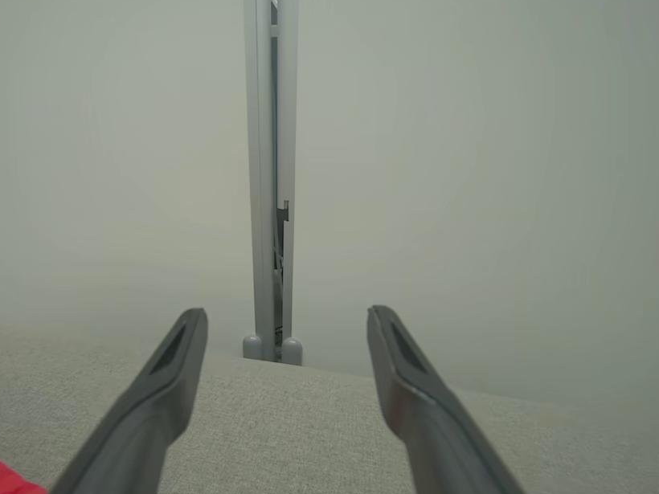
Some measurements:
measured depth of the spot at pixel column 364, row 57 (mm): 584
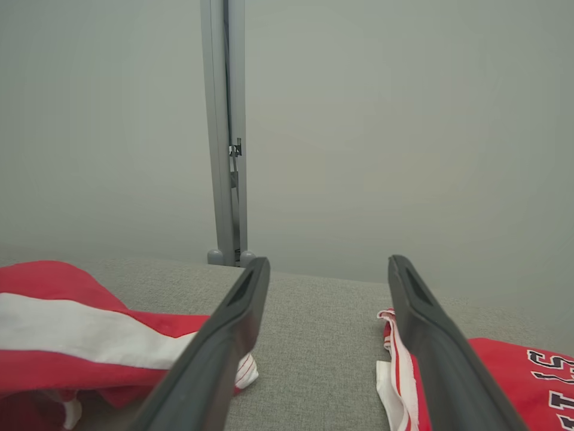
measured depth of the spot at pixel column 424, row 16 (mm): 491
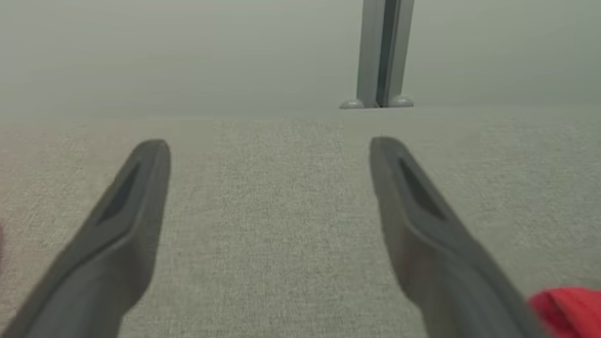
measured depth of the spot at pixel column 453, row 326 (mm): 72
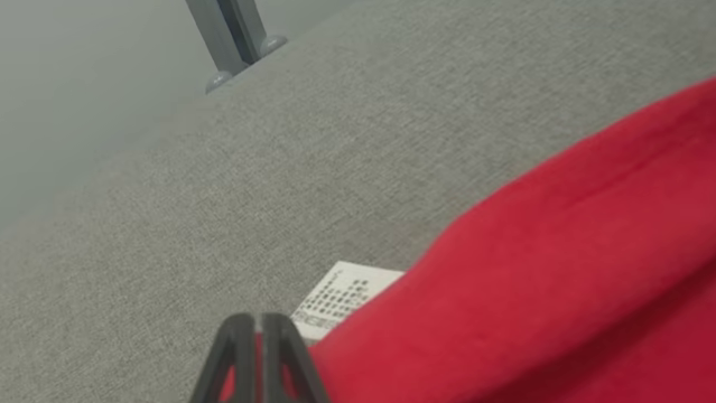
measured depth of the spot at pixel column 368, row 193 (mm): 225
